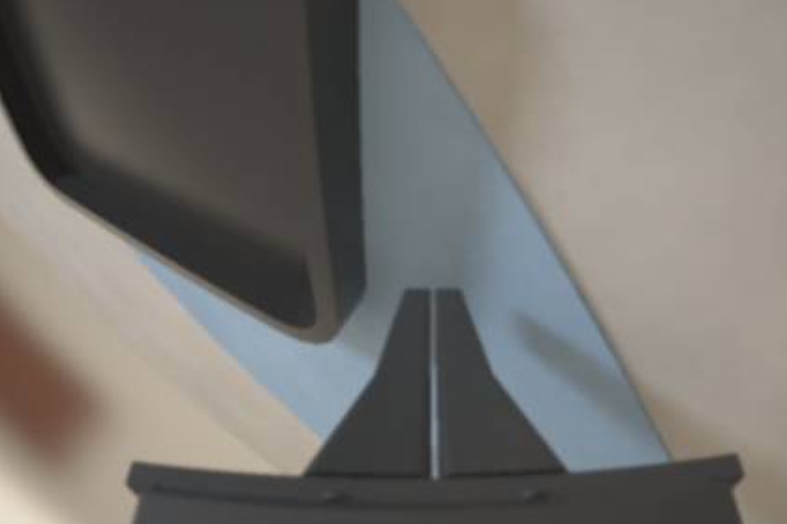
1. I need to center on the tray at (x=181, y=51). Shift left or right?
left
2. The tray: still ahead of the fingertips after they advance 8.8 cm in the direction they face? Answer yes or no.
No.
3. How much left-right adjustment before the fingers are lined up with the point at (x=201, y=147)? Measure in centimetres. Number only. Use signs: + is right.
-7
